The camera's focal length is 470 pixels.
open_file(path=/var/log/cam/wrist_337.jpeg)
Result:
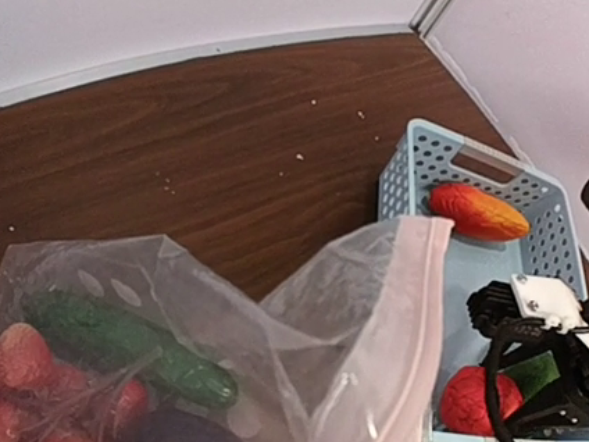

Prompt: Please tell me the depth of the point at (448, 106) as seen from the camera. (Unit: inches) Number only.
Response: 23.8

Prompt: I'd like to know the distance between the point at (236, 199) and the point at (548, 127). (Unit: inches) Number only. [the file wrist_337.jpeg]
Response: 18.3

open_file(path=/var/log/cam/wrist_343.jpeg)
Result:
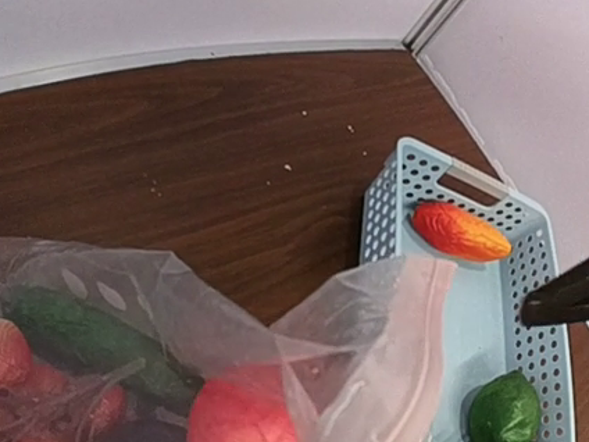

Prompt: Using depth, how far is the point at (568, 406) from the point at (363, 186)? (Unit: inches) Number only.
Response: 12.1

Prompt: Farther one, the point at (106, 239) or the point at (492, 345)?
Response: point at (492, 345)

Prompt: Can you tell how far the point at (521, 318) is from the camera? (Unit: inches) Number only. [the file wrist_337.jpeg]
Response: 10.2

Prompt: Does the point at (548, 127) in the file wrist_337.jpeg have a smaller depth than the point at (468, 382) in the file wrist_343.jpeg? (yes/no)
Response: No

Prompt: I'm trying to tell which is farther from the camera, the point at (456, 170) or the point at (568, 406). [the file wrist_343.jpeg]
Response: point at (456, 170)

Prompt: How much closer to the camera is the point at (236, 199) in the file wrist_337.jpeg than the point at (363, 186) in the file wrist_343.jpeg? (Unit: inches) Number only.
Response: 3.0

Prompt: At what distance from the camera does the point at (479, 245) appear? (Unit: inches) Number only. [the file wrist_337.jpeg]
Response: 19.2

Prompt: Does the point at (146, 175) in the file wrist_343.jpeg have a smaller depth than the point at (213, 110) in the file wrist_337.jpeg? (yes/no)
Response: Yes

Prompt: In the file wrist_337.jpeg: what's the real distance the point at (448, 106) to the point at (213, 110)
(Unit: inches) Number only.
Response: 12.8

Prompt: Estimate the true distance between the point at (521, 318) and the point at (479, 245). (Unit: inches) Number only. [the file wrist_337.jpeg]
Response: 9.5

